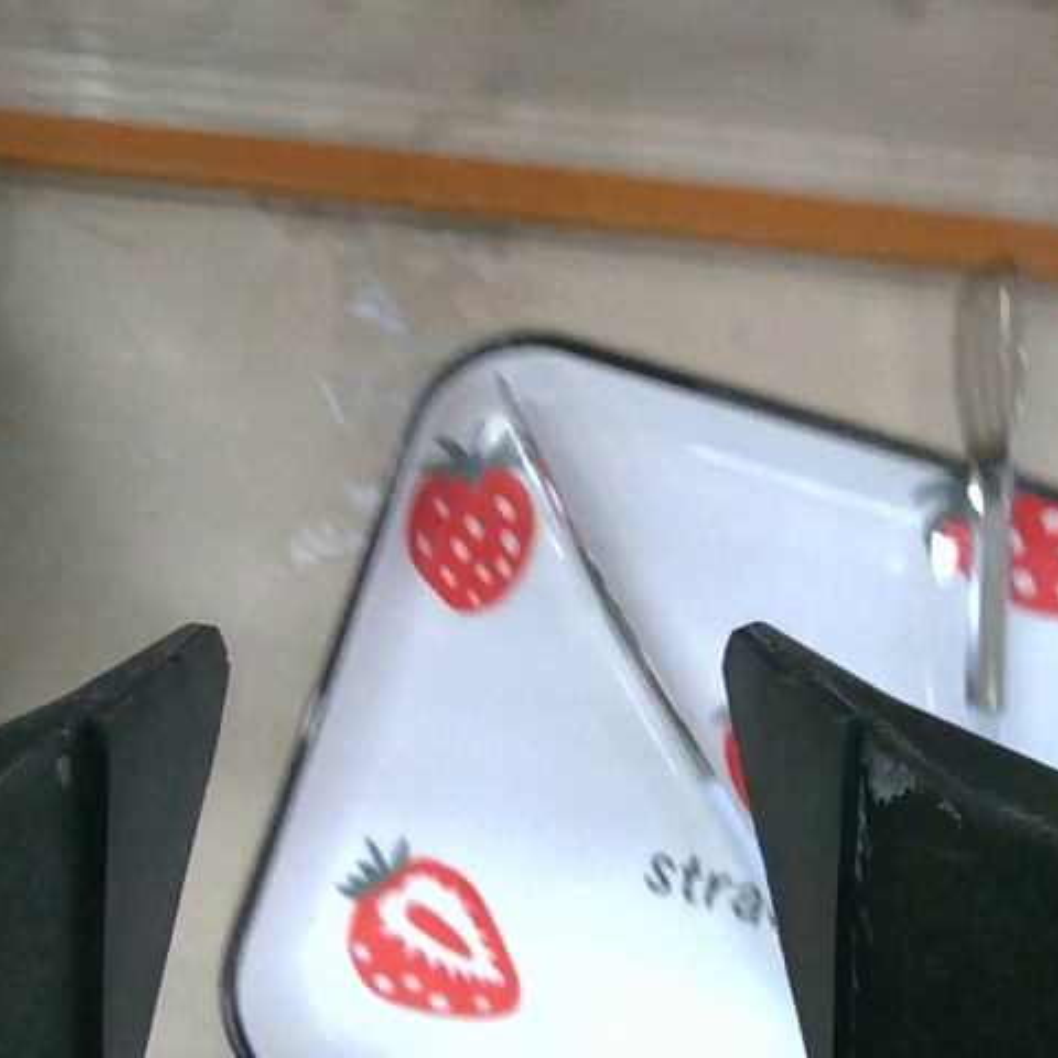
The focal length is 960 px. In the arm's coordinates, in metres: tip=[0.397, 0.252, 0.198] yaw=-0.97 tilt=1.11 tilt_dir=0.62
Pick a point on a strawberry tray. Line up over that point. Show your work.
Strawberry tray: at (510, 904)
Spot straight below the gripper: (499, 700)
Gap right in the picture: about 0.002 m
Gap up in the picture: about -0.067 m
Picture right, in the arm's axes = (cos(yaw), sin(yaw)) = (cos(-0.97), sin(-0.97)) = (0.565, -0.825)
Picture up, in the arm's axes = (-sin(yaw), cos(yaw)) = (0.825, 0.565)
Move = gap right * picture right + gap up * picture up = 0.002 * (0.565, -0.825) + (-0.067) * (0.825, 0.565) = (-0.054, -0.040) m
Target = tip + move = (0.397, 0.252) + (-0.054, -0.040) = (0.343, 0.212) m
Length of the move = sqrt((-0.054)^2 + (-0.040)^2) = 0.067 m
Lined up before the move (within 0.02 m)? 0.067 >= 0.02, so no
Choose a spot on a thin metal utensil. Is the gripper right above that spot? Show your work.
Thin metal utensil: at (717, 787)
Spot straight below the gripper: (499, 700)
Gap right in the picture: about 0.073 m
Gap up in the picture: about -0.030 m
Picture right, in the arm's axes = (cos(yaw), sin(yaw)) = (cos(-0.97), sin(-0.97)) = (0.565, -0.825)
Picture up, in the arm's axes = (-sin(yaw), cos(yaw)) = (0.825, 0.565)
Move = gap right * picture right + gap up * picture up = 0.073 * (0.565, -0.825) + (-0.030) * (0.825, 0.565) = (0.016, -0.077) m
Target = tip + move = (0.397, 0.252) + (0.016, -0.077) = (0.413, 0.175) m
Length of the move = sqrt(0.016^2 + (-0.077)^2) = 0.079 m
Lined up (within 0.02 m)? 0.079 >= 0.02, so no
